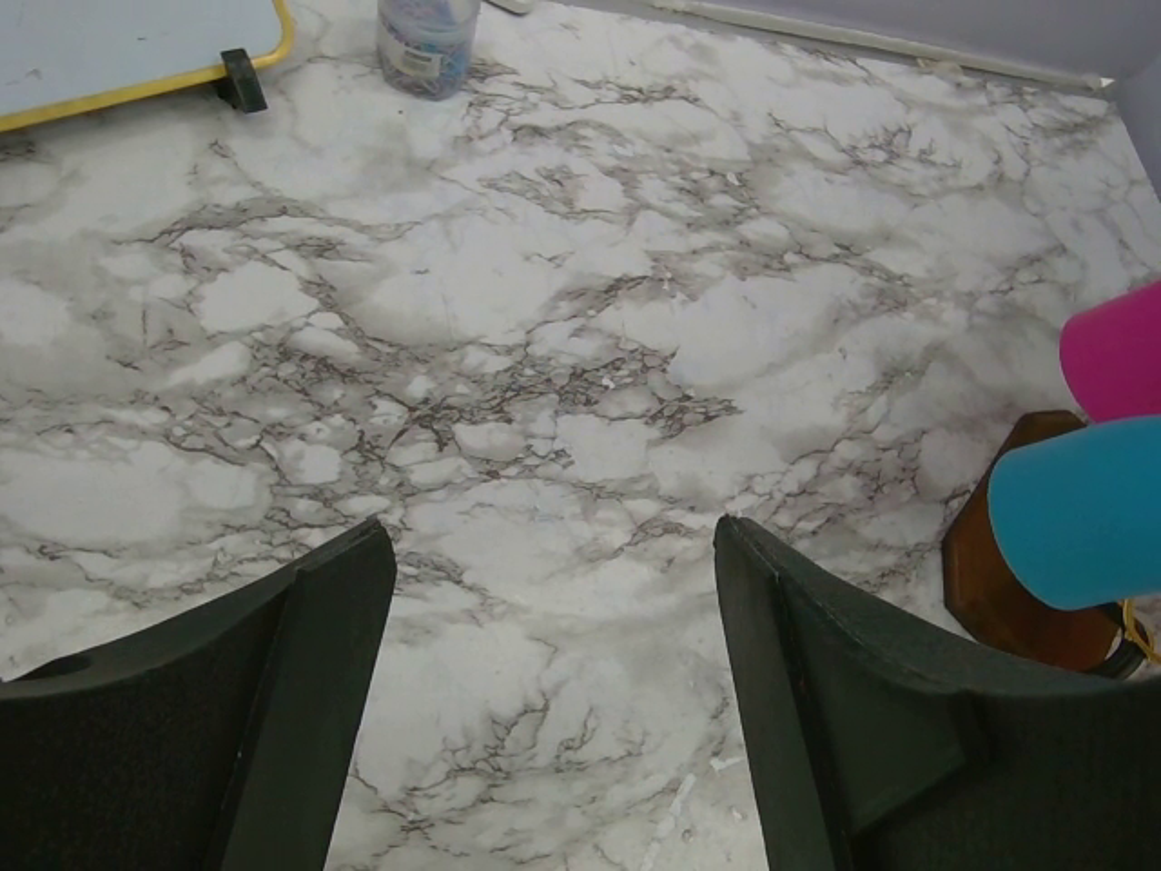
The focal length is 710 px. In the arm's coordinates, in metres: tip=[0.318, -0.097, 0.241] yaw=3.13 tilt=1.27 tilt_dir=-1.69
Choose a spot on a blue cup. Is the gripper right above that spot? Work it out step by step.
Blue cup: at (1074, 499)
Spot straight below the gripper: (418, 643)
Offset right in the picture ≈ 0.263 m
Offset up in the picture ≈ 0.052 m
Picture right, in the arm's axes = (cos(yaw), sin(yaw)) = (cos(3.13), sin(3.13)) = (-1.000, 0.012)
Picture up, in the arm's axes = (-sin(yaw), cos(yaw)) = (-0.012, -1.000)
Move = offset right × picture right + offset up × picture up = 0.263 × (-1.000, 0.012) + 0.052 × (-0.012, -1.000) = (-0.264, -0.049) m
Target = tip + move = (0.318, -0.097) + (-0.264, -0.049) = (0.054, -0.146) m
Length of the move = √((-0.264)² + (-0.049)²) = 0.269 m
Lined up (within 0.02 m)? 0.269 ≥ 0.02, so no
